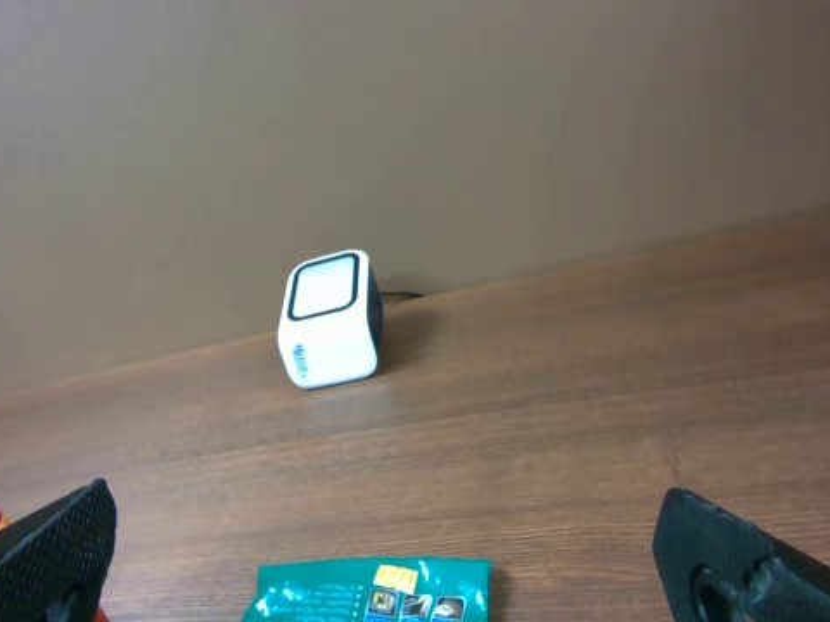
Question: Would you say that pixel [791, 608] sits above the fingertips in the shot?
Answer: No.

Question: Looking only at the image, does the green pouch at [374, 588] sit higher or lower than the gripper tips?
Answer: In the image, the green pouch at [374, 588] appears lower than the gripper tips.

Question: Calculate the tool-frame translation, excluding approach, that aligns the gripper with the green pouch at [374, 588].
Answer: It's 0.6 cm to the left and 17.4 cm down.

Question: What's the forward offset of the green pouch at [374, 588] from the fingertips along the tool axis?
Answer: 12.6 cm in the pointing direction.

